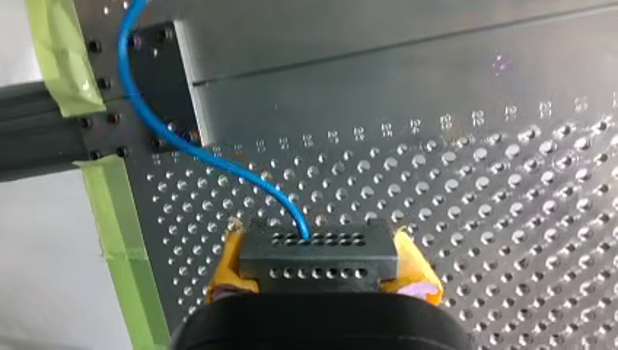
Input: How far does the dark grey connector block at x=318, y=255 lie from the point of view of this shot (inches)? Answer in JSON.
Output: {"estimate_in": 4.3}
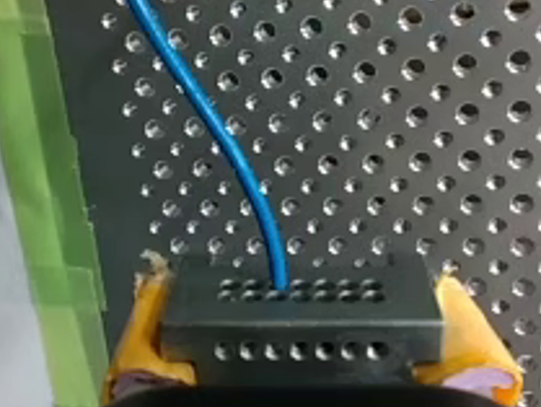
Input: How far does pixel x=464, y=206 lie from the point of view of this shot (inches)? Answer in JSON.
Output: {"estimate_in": 13.1}
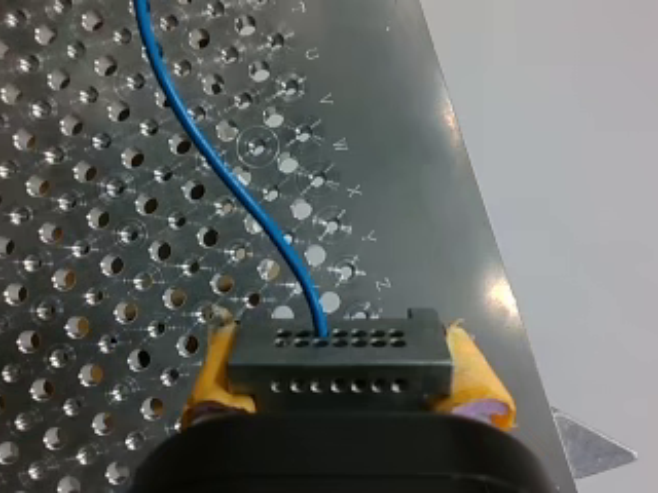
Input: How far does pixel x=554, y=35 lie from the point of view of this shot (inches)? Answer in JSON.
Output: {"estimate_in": 10.5}
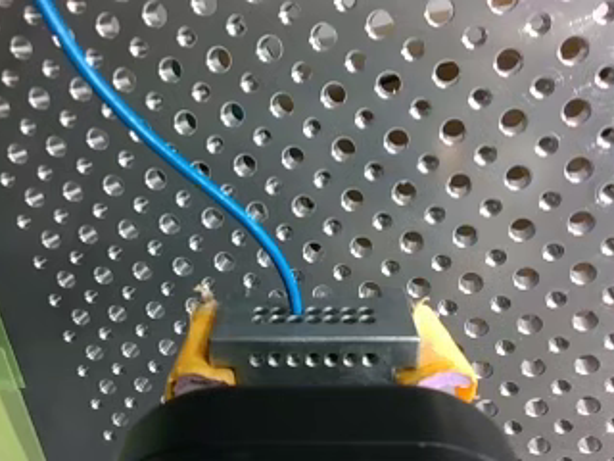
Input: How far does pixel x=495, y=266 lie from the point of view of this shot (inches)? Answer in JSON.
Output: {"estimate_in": 8.8}
